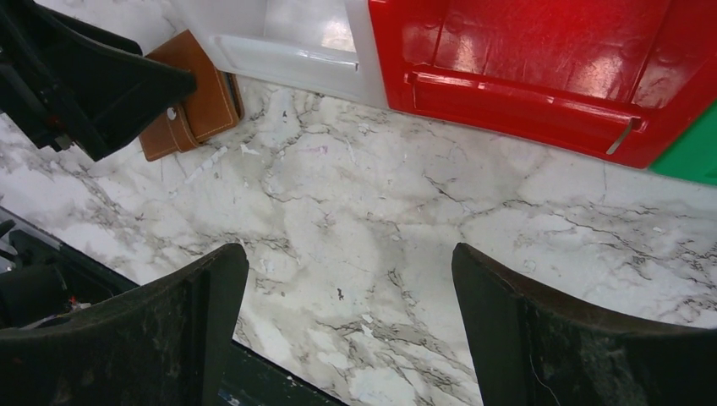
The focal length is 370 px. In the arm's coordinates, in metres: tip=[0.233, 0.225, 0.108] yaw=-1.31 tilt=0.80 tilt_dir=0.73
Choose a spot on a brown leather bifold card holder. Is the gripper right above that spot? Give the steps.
Brown leather bifold card holder: at (207, 113)
Spot straight below the gripper: (415, 209)
Gap right in the picture ≈ -0.151 m
Gap up in the picture ≈ 0.064 m
Picture right, in the arm's axes = (cos(yaw), sin(yaw)) = (cos(-1.31), sin(-1.31)) = (0.258, -0.966)
Picture up, in the arm's axes = (-sin(yaw), cos(yaw)) = (0.966, 0.258)
Move = gap right * picture right + gap up * picture up = -0.151 * (0.258, -0.966) + 0.064 * (0.966, 0.258) = (0.023, 0.162) m
Goal = tip + move = (0.233, 0.225) + (0.023, 0.162) = (0.256, 0.387) m
Length of the move = sqrt(0.023^2 + 0.162^2) = 0.164 m
Lined up (within 0.02 m)? 0.164 >= 0.02, so no
